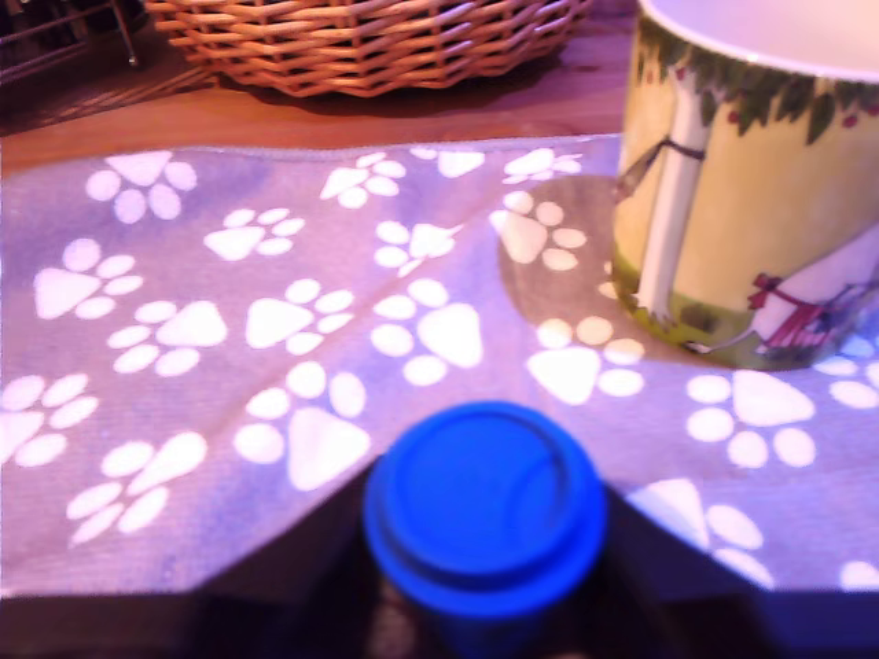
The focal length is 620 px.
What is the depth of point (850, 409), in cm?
15.0
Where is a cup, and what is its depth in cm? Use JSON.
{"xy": [757, 177], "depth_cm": 12.5}
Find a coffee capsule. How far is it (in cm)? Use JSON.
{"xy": [484, 514], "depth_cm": 9.0}
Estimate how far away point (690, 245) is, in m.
0.15
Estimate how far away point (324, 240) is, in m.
0.21
